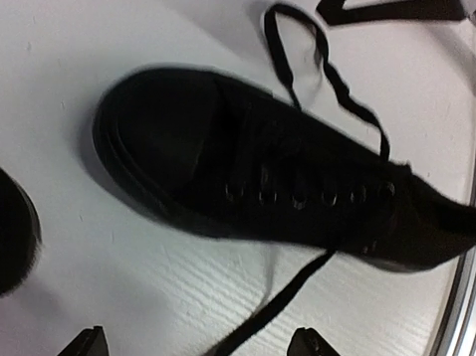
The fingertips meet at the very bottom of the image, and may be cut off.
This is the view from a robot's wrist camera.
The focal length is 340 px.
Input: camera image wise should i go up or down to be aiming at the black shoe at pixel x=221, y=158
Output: Up
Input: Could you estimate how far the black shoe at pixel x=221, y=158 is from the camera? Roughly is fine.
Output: 15 centimetres
